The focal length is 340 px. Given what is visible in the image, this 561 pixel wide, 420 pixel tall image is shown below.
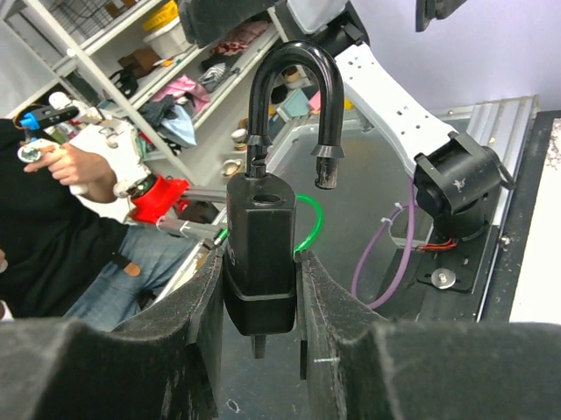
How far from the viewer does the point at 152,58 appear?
2.062 m

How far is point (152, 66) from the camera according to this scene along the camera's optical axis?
205.0 centimetres

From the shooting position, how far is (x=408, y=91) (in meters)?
0.695

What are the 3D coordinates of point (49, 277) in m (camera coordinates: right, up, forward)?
(-0.637, -0.178, 0.926)

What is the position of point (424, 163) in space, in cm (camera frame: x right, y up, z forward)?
(16.1, 5.6, 39.0)

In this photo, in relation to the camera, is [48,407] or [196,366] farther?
[196,366]

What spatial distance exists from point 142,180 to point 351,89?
680 mm

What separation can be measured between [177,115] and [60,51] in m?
0.668

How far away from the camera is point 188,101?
6.632 feet

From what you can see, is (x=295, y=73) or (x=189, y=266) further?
(x=295, y=73)

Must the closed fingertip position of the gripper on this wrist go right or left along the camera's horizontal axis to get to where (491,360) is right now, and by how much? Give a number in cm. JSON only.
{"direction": "right", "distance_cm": 2.5}

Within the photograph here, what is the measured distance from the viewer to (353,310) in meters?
0.080

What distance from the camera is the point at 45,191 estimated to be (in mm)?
909

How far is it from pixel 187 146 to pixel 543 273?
1.882 meters

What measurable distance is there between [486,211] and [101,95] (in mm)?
2131

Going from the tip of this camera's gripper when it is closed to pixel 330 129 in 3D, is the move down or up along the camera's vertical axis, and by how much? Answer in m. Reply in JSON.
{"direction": "up", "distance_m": 0.048}

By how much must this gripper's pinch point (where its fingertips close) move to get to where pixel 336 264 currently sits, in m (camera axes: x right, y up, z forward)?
(0.091, -0.064, 0.402)

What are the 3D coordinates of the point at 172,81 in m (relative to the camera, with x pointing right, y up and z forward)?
(-0.653, 0.770, 2.010)

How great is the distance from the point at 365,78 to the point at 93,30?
76.68 inches

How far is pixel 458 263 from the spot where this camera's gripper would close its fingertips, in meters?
0.379

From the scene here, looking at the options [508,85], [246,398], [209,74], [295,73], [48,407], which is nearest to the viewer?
[48,407]

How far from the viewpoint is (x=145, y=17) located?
1948 mm

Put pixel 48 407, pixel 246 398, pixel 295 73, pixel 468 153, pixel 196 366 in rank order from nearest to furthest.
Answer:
1. pixel 48 407
2. pixel 196 366
3. pixel 468 153
4. pixel 246 398
5. pixel 295 73

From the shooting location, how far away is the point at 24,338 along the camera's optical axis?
1.30 inches

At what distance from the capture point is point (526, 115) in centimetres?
56.0

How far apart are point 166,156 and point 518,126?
1.751 metres

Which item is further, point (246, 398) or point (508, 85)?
point (508, 85)
